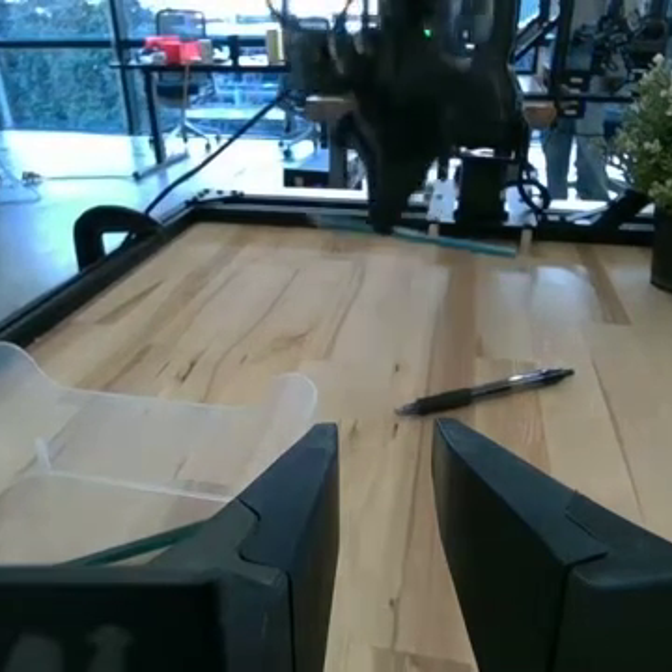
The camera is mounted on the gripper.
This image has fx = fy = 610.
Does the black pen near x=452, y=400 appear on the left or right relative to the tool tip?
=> Right, judging by the image.
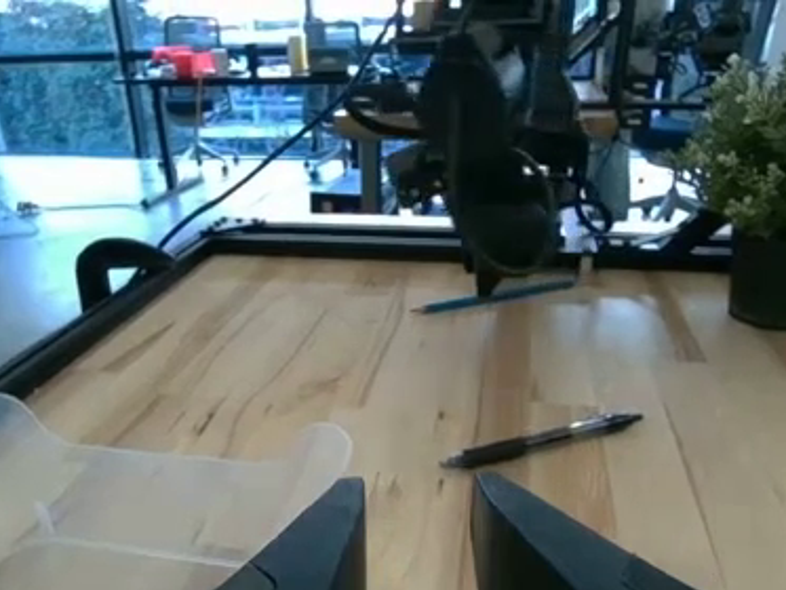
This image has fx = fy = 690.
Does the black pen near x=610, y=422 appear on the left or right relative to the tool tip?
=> Right, judging by the image.
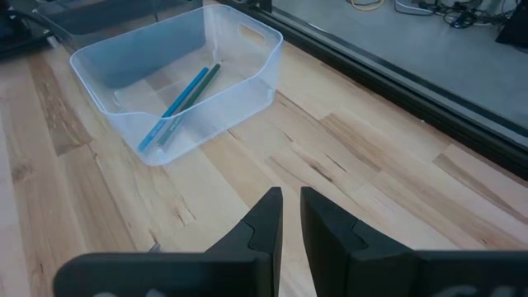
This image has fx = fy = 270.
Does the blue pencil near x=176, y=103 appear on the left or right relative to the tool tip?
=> Left, judging by the image.
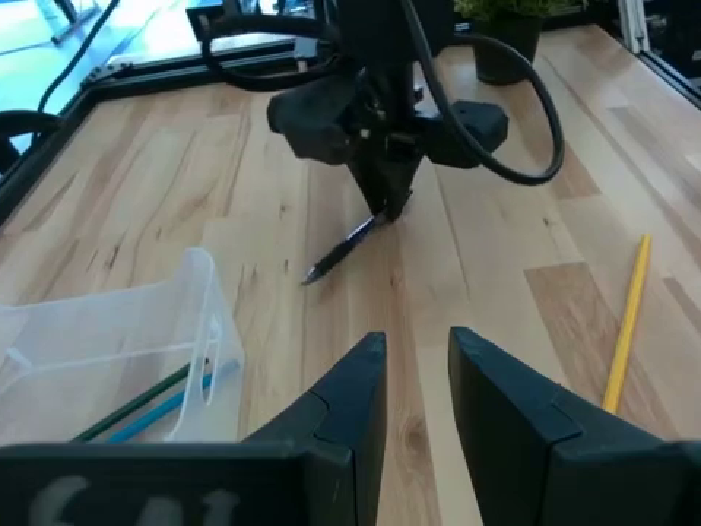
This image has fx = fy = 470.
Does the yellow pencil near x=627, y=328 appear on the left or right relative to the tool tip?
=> Right, judging by the image.
